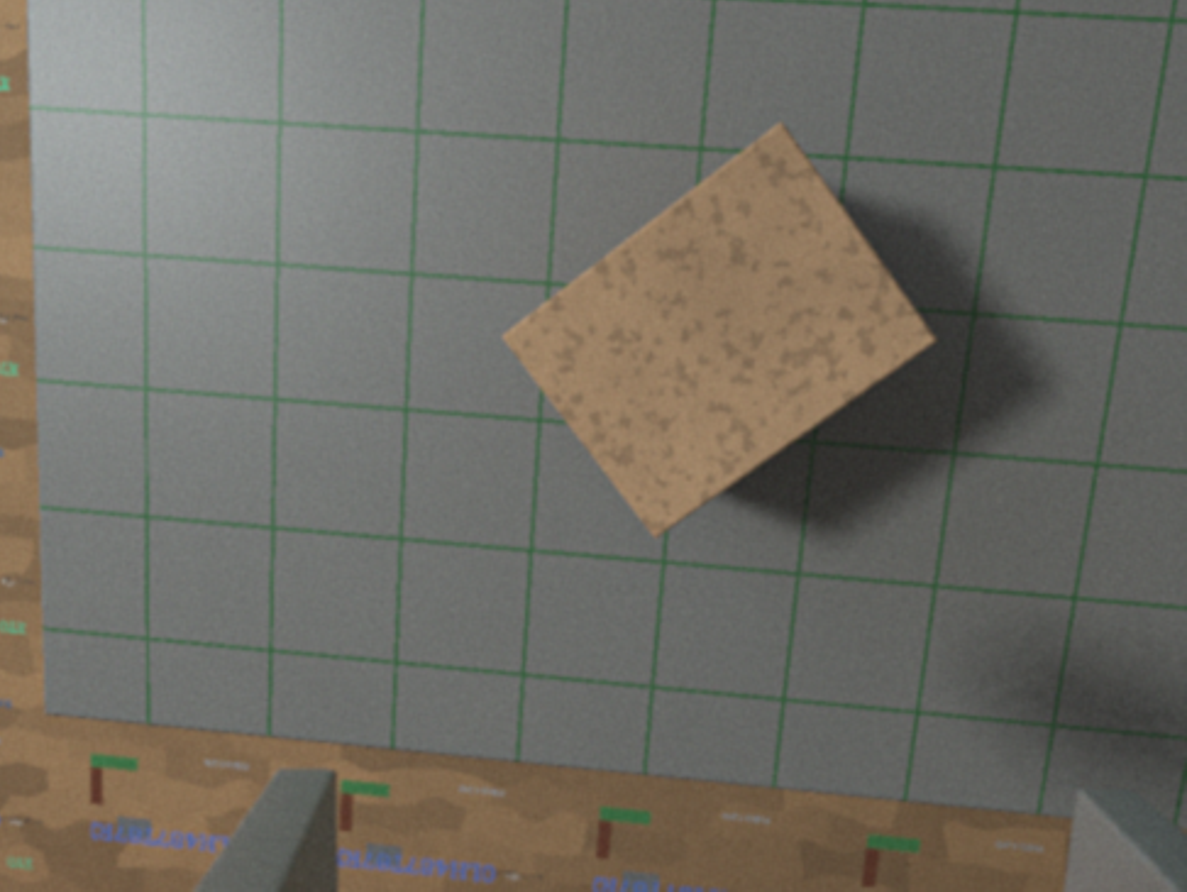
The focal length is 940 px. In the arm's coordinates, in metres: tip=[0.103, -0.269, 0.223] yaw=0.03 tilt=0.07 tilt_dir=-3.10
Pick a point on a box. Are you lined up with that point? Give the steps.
Box: pixel (719, 333)
Where the gripper would land: (655, 474)
Offset right in the image ≈ 0.011 m
Offset up in the image ≈ 0.057 m
Image right, in the arm's axes = (cos(yaw), sin(yaw)) = (cos(0.03), sin(0.03)) = (1.000, 0.030)
Image up, in the arm's axes = (-sin(yaw), cos(yaw)) = (-0.030, 1.000)
Move = offset right · image right + offset up · image up = 0.011 · (1.000, 0.030) + 0.057 · (-0.030, 1.000) = (0.009, 0.057) m
Goal = tip + move = (0.103, -0.269) + (0.009, 0.057) = (0.112, -0.212) m
Length of the move = √(0.009² + 0.057²) = 0.058 m
Lined up (within 0.02 m)? 0.058 ≥ 0.02, so no
